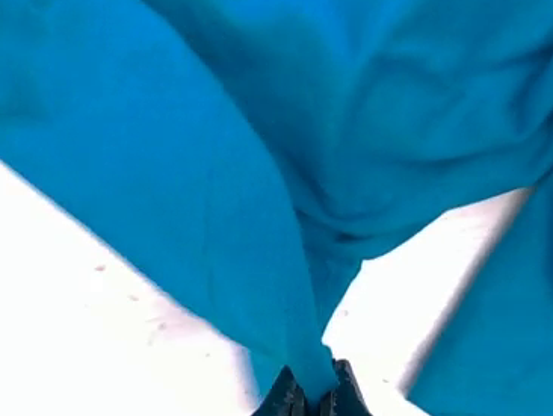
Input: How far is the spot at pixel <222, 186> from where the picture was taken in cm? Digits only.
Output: 18.8
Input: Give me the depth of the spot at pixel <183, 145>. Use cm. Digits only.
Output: 19.2
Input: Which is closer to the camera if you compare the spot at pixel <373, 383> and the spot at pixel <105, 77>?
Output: spot at pixel <105, 77>
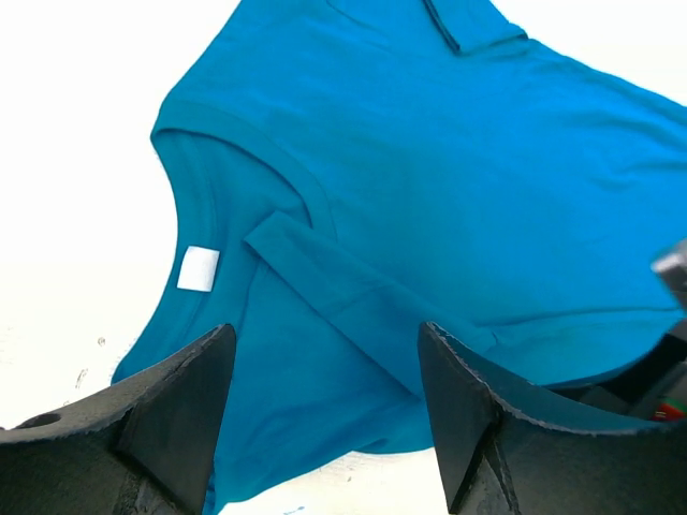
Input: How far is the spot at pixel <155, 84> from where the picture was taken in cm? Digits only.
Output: 25.0
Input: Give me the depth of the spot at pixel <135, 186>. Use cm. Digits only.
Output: 24.6
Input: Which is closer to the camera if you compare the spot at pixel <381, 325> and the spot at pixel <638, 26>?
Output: spot at pixel <381, 325>
